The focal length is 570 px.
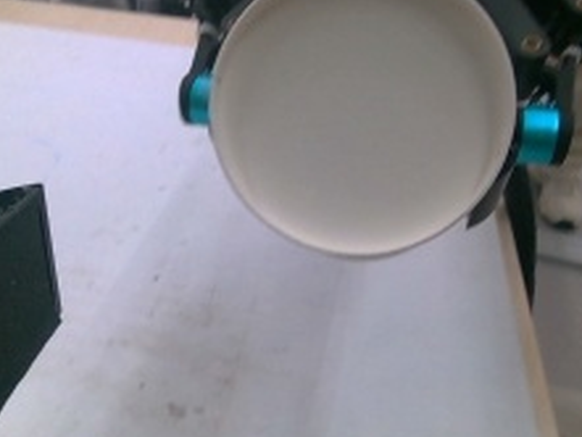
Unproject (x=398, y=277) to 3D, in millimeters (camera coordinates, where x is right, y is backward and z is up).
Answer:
(62, -336, -34)

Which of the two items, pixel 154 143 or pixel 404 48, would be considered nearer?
pixel 404 48

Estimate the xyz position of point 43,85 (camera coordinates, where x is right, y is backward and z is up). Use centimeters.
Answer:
(-21.1, -47.5, 11.3)

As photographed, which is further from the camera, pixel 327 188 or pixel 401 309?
pixel 401 309

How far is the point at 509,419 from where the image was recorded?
0.27 metres

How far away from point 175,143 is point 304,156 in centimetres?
29.9

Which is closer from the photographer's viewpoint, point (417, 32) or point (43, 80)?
point (417, 32)

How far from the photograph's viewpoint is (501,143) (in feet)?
0.44

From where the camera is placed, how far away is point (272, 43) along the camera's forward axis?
5.55 inches

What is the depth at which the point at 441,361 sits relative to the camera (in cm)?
29.1

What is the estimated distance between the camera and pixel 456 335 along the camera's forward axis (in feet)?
1.01

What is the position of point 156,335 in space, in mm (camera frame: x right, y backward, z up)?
(-68, -288, -59)

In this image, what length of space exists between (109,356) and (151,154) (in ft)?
0.58

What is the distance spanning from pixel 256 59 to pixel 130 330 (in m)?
0.19

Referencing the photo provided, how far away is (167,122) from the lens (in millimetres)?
445

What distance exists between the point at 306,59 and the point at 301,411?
176mm

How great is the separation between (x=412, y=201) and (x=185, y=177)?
27.5 centimetres

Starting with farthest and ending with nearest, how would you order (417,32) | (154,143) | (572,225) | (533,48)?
(572,225) → (154,143) → (533,48) → (417,32)

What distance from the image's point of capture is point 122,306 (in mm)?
299

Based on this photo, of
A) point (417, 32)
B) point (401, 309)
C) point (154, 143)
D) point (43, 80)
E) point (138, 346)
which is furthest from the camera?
point (43, 80)

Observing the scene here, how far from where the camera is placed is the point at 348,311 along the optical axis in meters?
0.31

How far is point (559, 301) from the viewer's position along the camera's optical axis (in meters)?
1.19

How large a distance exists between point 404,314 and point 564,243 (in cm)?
117.4
